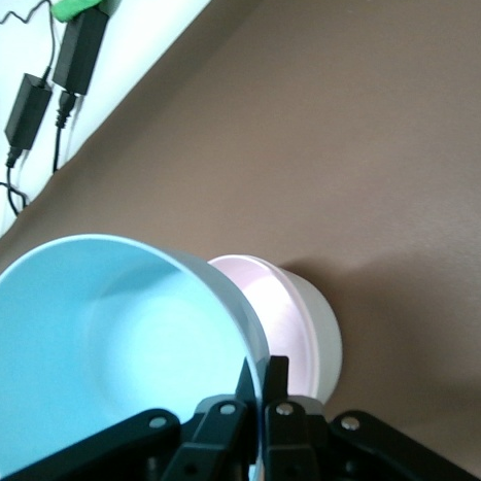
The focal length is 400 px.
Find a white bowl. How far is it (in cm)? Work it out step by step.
Position in the image: (322, 342)
Edge pixels: (253, 257), (334, 387)
Apparent size = sqrt((334 - 253)^2 + (387 - 257)^2) = 153 px
Physical size ≈ 9.1 cm
Distance = focal length * physical size / apparent size = 400 * 9.1 / 153 = 23.8 cm
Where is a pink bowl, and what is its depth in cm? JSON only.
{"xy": [273, 297], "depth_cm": 27.1}
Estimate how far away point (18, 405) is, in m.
0.148
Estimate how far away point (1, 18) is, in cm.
80.3
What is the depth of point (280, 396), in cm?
12.8
